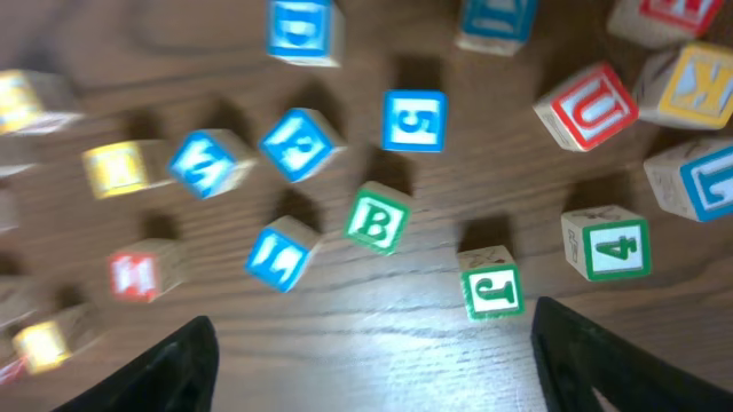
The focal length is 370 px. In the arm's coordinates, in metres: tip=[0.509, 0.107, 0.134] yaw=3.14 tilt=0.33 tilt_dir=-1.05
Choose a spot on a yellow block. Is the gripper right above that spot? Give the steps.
Yellow block: pixel (695, 98)
Going straight down, the gripper lands at: (397, 239)
Offset right in the picture ≈ 0.134 m
Offset up in the picture ≈ 0.072 m
Picture right, in the arm's axes = (cos(yaw), sin(yaw)) = (cos(3.14), sin(3.14)) = (-1.000, 0.002)
Picture up, in the arm's axes = (-sin(yaw), cos(yaw)) = (-0.002, -1.000)
Move = offset right × picture right + offset up × picture up = 0.134 × (-1.000, 0.002) + 0.072 × (-0.002, -1.000) = (-0.134, -0.072) m
Target = tip + move = (0.509, 0.107) + (-0.134, -0.072) = (0.375, 0.035) m
Length of the move = √((-0.134)² + (-0.072)²) = 0.152 m
Lined up (within 0.02 m)? 0.152 ≥ 0.02, so no
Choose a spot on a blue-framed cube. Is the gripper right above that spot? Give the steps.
Blue-framed cube: pixel (304, 21)
Going straight down, the gripper lands at: (397, 239)
Offset right in the picture ≈ -0.049 m
Offset up in the picture ≈ 0.113 m
Picture right, in the arm's axes = (cos(yaw), sin(yaw)) = (cos(3.14), sin(3.14)) = (-1.000, 0.002)
Picture up, in the arm's axes = (-sin(yaw), cos(yaw)) = (-0.002, -1.000)
Move = offset right × picture right + offset up × picture up = -0.049 × (-1.000, 0.002) + 0.113 × (-0.002, -1.000) = (0.049, -0.113) m
Target = tip + move = (0.509, 0.107) + (0.049, -0.113) = (0.558, -0.006) m
Length of the move = √(0.049² + (-0.113)²) = 0.123 m
Lined up (within 0.02 m)? 0.123 ≥ 0.02, so no
